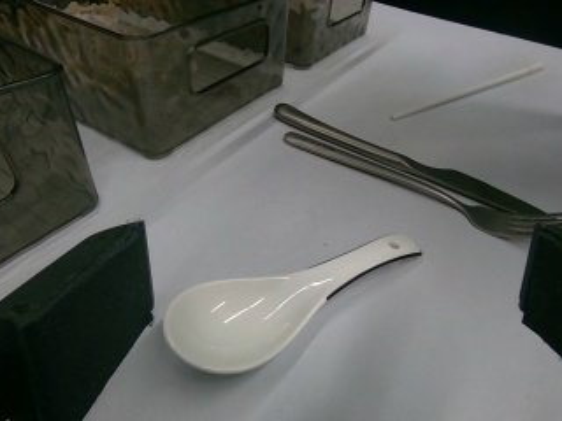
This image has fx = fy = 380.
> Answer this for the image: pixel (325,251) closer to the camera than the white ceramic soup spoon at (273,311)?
no
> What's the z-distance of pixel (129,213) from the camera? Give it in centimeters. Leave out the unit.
21.5
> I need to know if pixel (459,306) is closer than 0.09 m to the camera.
no
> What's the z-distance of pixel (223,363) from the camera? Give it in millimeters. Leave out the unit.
149
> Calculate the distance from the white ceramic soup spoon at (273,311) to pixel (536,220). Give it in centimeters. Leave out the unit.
16.6
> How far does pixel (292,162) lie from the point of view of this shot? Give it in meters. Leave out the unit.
0.257
